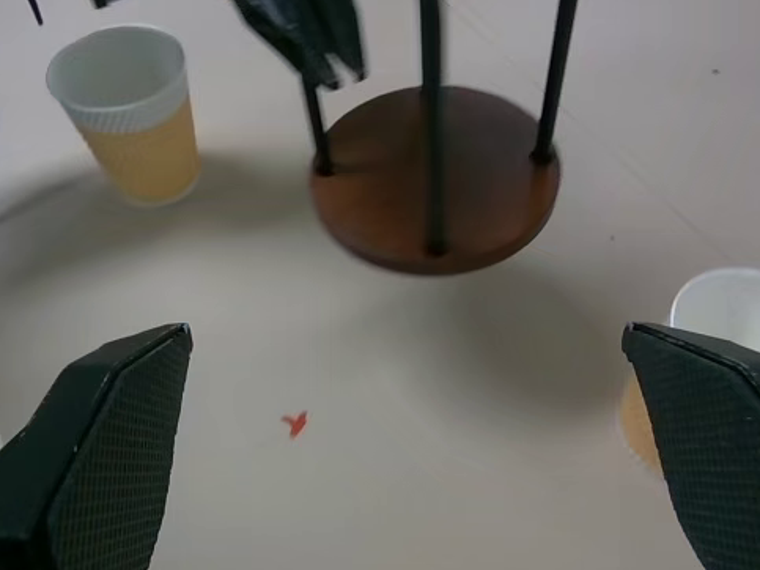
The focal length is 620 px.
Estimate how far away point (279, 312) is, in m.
0.339
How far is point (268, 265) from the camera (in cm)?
35.8
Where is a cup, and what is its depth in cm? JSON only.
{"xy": [120, 81], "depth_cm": 36.5}
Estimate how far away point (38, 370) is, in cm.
32.3
